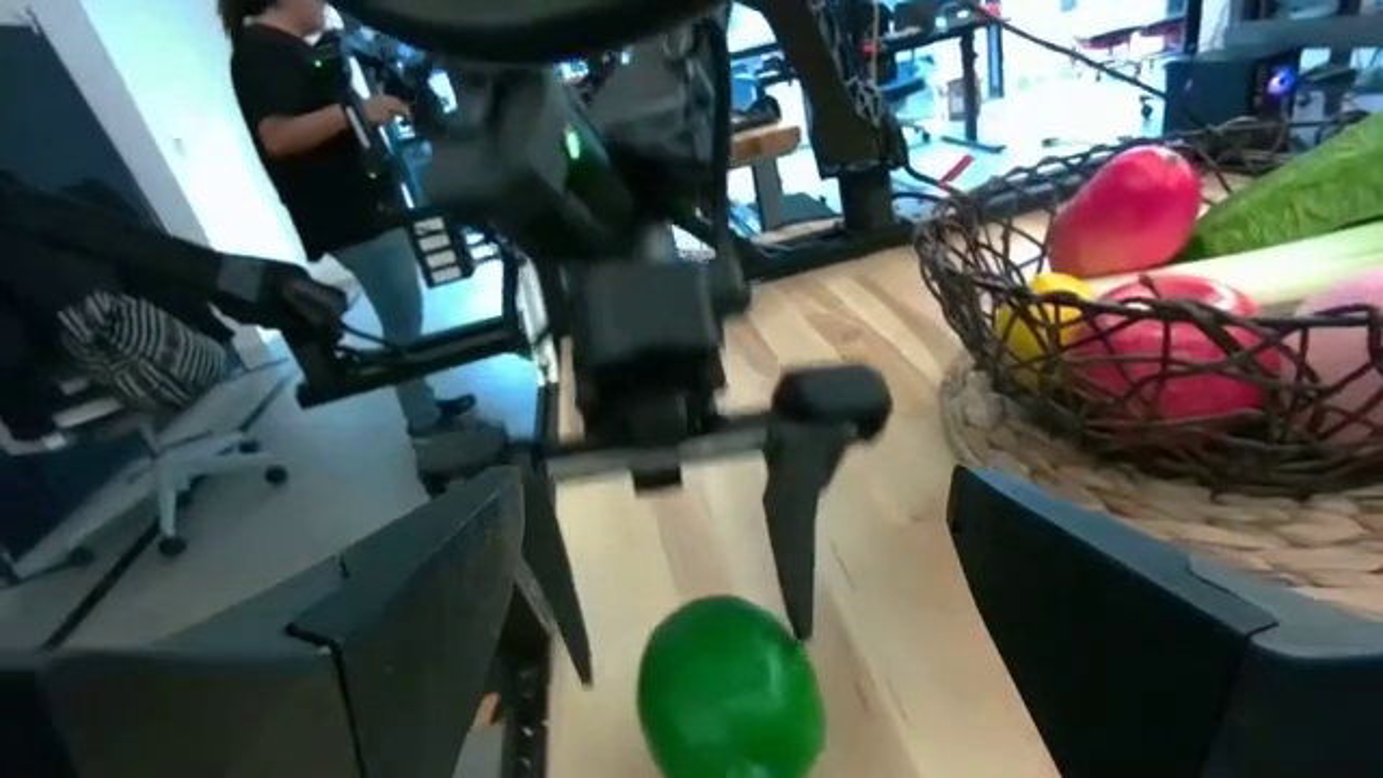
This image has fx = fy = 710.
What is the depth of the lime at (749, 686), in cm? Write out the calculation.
Real span ≈ 6.1 cm
Edges: (638, 686), (817, 686)
Span in the image = 817 - 638 = 179 px
Distance from the camera = focal length · real span / span in the image = 710 · 6.1 / 179 = 24.2 cm
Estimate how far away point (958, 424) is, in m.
0.438
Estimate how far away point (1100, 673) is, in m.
0.075
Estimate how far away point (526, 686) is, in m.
0.305
